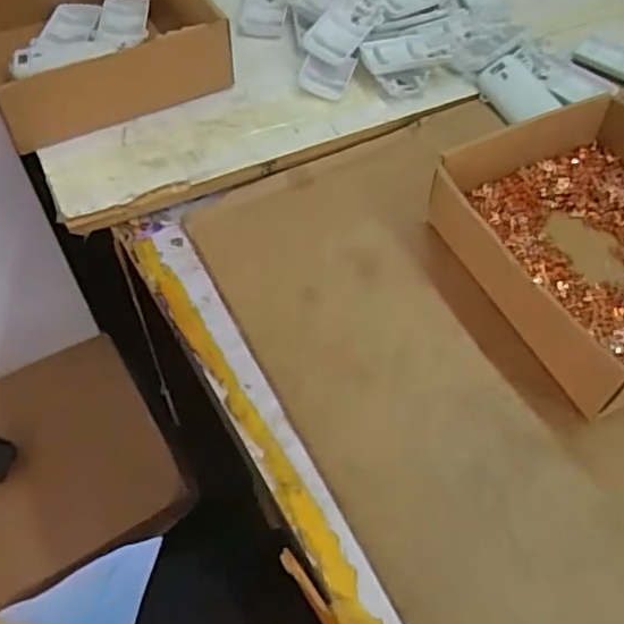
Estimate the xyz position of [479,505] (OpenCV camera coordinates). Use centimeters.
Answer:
(10.5, 12.1, 41.7)

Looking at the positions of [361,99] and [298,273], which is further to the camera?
[361,99]

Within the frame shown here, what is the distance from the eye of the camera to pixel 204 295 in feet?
1.696

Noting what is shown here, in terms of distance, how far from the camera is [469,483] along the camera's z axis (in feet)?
1.393

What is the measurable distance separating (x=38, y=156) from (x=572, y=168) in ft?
1.482

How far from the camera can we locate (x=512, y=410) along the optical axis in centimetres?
45.4

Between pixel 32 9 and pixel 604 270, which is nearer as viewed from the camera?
pixel 604 270

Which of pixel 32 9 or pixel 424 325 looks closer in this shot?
pixel 424 325

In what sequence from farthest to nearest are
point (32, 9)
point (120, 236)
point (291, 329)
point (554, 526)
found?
1. point (32, 9)
2. point (120, 236)
3. point (291, 329)
4. point (554, 526)

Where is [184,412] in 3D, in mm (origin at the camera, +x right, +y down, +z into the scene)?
(-171, 134, 898)

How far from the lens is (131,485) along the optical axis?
2.733 ft

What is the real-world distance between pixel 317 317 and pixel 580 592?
0.246 meters

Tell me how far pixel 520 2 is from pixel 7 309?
67.3 centimetres

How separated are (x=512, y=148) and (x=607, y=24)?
289mm

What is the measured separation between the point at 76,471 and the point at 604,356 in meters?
0.664

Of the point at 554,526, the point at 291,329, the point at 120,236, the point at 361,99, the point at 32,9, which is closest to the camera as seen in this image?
the point at 554,526

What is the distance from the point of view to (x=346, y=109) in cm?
60.4

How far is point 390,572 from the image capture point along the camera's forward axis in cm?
40.0

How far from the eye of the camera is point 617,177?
0.537 metres

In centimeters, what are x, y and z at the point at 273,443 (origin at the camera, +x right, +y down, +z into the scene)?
(-2.5, 8.7, 44.8)

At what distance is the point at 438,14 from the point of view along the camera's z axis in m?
0.653

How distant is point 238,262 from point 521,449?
253mm

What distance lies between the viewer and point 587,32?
672 millimetres
